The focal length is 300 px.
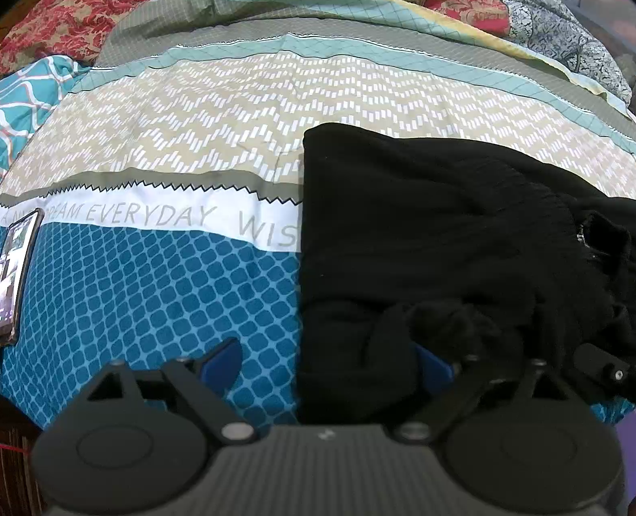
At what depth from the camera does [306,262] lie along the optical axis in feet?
0.542

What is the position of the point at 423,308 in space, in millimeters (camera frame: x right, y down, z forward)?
(47, 22, 127)

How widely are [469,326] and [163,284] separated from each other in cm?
17.7

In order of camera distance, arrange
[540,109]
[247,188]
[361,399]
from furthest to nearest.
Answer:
1. [540,109]
2. [247,188]
3. [361,399]

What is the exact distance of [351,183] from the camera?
177 millimetres

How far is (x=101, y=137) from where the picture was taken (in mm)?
287

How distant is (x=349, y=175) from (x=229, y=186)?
0.097 m

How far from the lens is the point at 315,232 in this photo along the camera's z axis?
6.75 inches

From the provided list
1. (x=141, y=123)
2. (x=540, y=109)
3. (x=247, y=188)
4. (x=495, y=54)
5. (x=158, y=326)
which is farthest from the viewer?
(x=495, y=54)

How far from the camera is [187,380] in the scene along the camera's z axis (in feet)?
0.254

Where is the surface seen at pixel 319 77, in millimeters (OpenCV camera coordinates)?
(1, -224, 324)

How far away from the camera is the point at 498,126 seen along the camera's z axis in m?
0.291

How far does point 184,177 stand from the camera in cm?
22.8

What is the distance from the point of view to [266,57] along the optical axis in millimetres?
361

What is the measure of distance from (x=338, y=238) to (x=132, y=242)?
15.4 centimetres

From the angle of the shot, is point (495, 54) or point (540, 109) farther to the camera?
point (495, 54)

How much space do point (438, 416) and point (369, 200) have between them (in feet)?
0.426

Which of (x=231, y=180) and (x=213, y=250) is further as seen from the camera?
(x=231, y=180)

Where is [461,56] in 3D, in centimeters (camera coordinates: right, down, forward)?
(24.9, -36.0, 39.8)

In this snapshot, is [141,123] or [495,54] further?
[495,54]

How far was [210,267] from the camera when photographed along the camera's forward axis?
0.184 metres

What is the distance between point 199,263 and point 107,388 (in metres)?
0.118

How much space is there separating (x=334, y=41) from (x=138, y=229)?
0.410 meters
